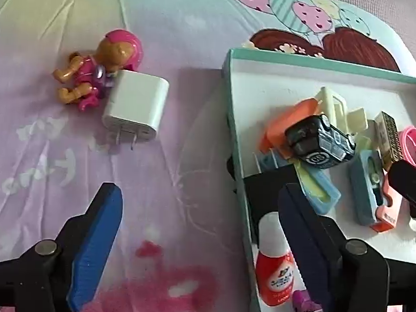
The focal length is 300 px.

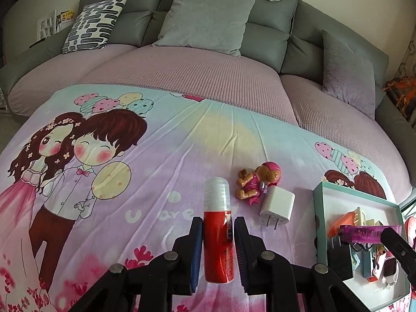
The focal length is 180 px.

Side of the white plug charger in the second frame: right.
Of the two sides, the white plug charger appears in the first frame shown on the left.
